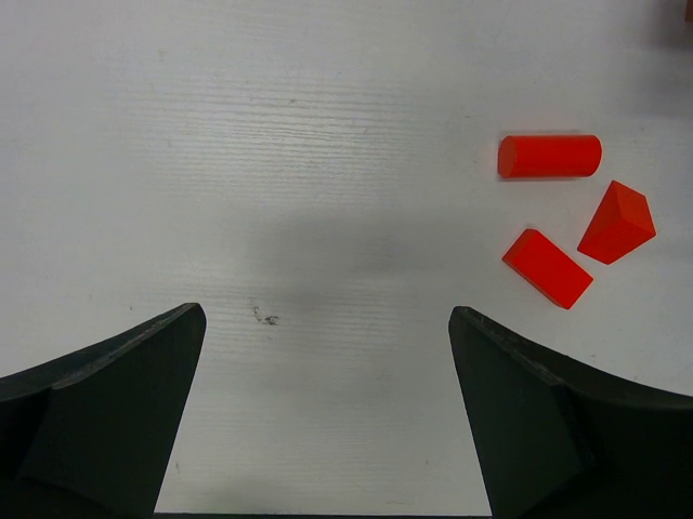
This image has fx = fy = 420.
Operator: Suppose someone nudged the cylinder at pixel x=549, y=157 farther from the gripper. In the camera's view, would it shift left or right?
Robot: right
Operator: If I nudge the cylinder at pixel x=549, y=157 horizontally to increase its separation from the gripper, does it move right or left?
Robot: right
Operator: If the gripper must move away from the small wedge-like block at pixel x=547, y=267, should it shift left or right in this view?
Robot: left
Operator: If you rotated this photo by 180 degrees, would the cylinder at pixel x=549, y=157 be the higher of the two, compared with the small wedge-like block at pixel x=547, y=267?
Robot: no
